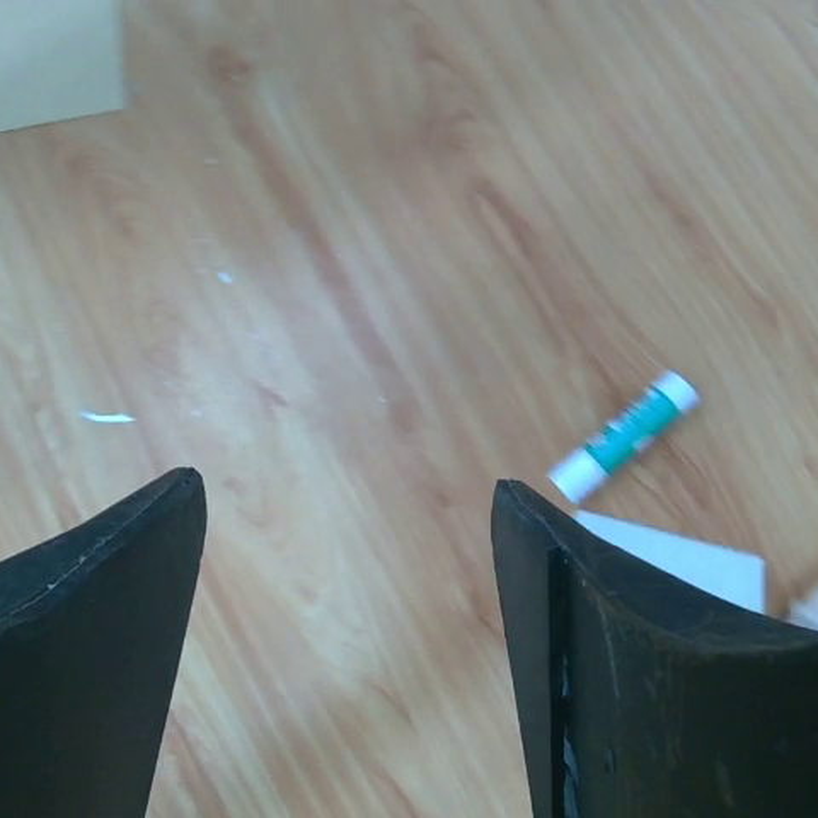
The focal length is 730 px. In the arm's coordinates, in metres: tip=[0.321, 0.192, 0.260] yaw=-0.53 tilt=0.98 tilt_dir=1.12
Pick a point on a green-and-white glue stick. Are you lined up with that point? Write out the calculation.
Green-and-white glue stick: at (670, 396)
Where the gripper would land, going straight down: (423, 481)
Offset right in the picture ≈ 0.123 m
Offset up in the picture ≈ 0.041 m
Picture right, in the arm's axes = (cos(yaw), sin(yaw)) = (cos(-0.53), sin(-0.53)) = (0.863, -0.506)
Picture up, in the arm's axes = (-sin(yaw), cos(yaw)) = (0.506, 0.863)
Move = offset right × picture right + offset up × picture up = 0.123 × (0.863, -0.506) + 0.041 × (0.506, 0.863) = (0.127, -0.027) m
Target = tip + move = (0.321, 0.192) + (0.127, -0.027) = (0.448, 0.165) m
Length of the move = √(0.127² + (-0.027)²) = 0.130 m
Lined up (within 0.02 m)? 0.130 ≥ 0.02, so no
